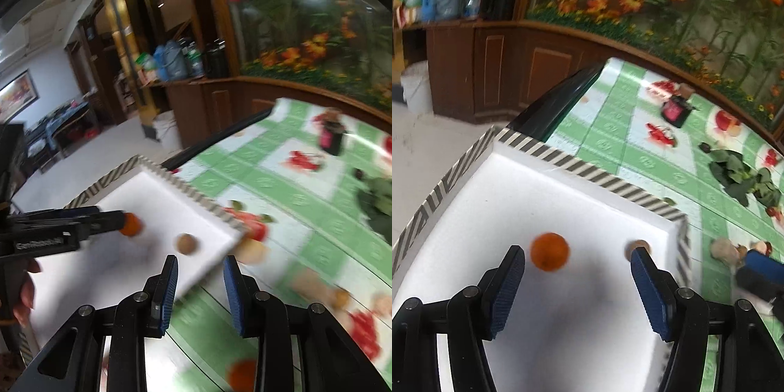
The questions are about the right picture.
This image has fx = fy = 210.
Width-wise, the orange seen at (550, 251) comes in at 3.2 cm.
The distance separating the bench seen at (615, 122) and the white tray seen at (566, 195) is roughly 19.6 cm.
The distance from the camera to the orange seen at (550, 251) comes out to 15.6 cm.
Seen from the camera, of the bench seen at (615, 122) and the white tray seen at (566, 195) the further one is the bench.
